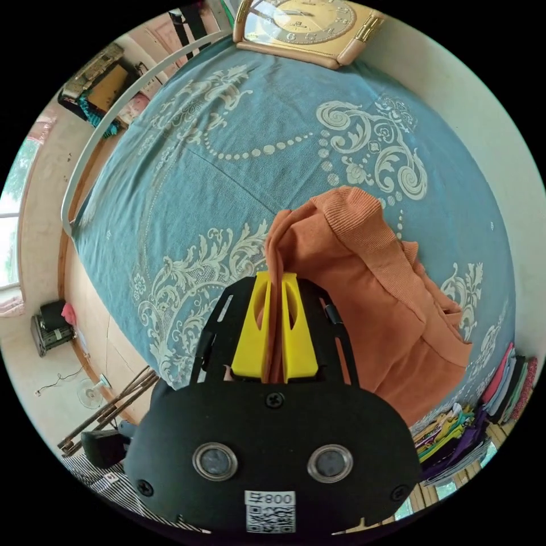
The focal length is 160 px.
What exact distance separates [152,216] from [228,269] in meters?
0.185

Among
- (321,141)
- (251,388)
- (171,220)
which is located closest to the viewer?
(251,388)

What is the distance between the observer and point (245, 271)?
0.733 ft

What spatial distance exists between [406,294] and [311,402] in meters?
0.207

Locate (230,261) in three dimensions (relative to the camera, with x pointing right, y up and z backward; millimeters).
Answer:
(-62, 22, -225)

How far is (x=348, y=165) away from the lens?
0.189 metres

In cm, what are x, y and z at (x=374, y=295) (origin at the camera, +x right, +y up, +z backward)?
(13.1, -2.4, -18.2)

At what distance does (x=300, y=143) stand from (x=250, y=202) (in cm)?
12.6

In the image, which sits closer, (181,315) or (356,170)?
(356,170)

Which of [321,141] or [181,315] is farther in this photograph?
[181,315]

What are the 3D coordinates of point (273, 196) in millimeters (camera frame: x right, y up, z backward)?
(0, 113, -208)

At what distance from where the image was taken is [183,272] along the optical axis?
0.771 feet

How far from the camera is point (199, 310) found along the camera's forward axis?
0.240 meters

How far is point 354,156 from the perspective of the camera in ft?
0.608

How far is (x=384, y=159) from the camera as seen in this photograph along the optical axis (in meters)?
0.178

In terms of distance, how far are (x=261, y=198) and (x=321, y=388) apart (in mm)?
224

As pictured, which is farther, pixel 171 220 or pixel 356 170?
pixel 171 220

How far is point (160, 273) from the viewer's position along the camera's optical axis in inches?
9.44

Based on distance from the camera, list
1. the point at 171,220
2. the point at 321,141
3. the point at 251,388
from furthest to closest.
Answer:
the point at 171,220
the point at 321,141
the point at 251,388

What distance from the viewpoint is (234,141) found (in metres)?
0.200

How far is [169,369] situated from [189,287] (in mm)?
193

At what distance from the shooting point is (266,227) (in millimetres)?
212

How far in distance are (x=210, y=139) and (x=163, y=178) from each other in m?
0.111
